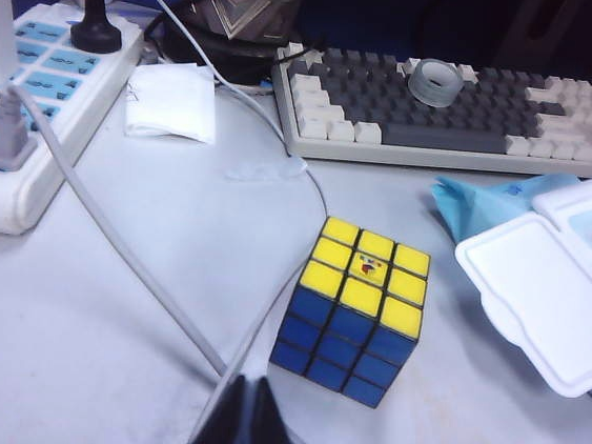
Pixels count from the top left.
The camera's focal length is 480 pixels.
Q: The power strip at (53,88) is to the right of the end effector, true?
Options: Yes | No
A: No
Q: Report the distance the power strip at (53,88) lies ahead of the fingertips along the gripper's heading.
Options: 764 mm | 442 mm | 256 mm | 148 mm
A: 256 mm
